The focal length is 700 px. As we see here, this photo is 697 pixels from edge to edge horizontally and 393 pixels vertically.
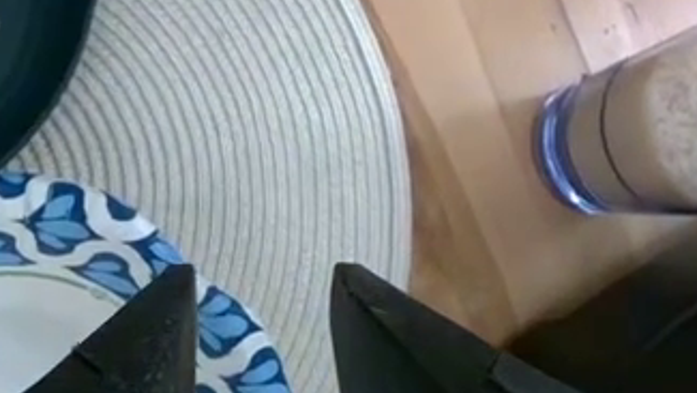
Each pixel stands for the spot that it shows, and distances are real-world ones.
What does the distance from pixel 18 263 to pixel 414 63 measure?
0.185 meters

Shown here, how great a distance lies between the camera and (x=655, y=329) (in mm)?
277

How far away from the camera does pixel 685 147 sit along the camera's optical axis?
266mm

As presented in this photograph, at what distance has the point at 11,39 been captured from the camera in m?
0.227

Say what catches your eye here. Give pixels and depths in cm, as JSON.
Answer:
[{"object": "big round white mat", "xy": [239, 80], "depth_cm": 27.3}]

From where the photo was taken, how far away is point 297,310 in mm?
274

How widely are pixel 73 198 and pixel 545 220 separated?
0.213m

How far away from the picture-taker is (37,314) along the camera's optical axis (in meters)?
0.229

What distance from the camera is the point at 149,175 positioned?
0.253 metres

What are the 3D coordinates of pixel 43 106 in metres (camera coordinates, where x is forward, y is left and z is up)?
(0.216, 0.100, 0.030)

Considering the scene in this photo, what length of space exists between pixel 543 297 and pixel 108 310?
0.190 meters

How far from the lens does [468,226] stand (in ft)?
1.030

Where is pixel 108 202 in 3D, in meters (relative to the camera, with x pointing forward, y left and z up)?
(0.206, 0.074, -0.002)

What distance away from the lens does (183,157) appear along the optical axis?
260 millimetres

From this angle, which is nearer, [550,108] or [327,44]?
[327,44]

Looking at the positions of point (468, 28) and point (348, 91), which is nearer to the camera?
point (348, 91)

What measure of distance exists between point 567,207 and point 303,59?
0.140m

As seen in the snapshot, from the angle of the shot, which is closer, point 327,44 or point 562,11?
point 327,44
